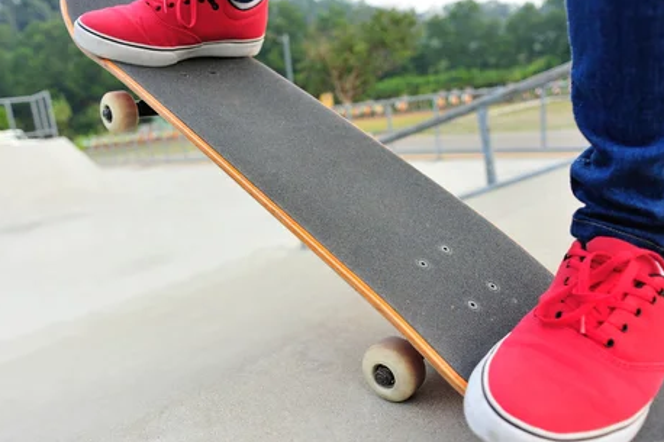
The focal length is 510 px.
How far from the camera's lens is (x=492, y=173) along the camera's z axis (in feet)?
11.1

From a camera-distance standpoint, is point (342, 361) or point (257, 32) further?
point (257, 32)

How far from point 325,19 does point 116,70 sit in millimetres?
45461

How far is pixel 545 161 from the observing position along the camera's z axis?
5613 millimetres

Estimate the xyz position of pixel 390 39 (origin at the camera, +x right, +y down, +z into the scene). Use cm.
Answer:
(446, -1383, 3902)

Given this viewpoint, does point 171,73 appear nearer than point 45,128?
Yes

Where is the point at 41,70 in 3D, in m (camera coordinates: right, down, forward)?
(-20.62, -10.68, 35.51)

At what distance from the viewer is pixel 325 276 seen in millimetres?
1991

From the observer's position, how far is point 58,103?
115 feet

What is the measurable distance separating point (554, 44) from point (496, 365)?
39.7m

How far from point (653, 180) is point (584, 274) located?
5.9 inches

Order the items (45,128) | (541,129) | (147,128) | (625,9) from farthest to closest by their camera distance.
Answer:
(147,128) > (45,128) > (541,129) > (625,9)

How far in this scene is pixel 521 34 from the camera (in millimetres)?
37070

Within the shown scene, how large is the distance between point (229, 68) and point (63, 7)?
54 centimetres

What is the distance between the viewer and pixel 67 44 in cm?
3677

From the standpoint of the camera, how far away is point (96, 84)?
121ft

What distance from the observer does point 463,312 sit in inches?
36.4

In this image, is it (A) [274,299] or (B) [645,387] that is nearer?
(B) [645,387]

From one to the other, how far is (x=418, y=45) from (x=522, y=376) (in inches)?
1715

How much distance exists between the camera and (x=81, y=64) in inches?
1422

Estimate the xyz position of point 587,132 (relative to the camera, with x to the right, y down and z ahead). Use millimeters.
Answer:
(358, -124, 724)

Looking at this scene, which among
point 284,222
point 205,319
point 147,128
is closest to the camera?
point 284,222

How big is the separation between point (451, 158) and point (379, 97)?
33812 millimetres
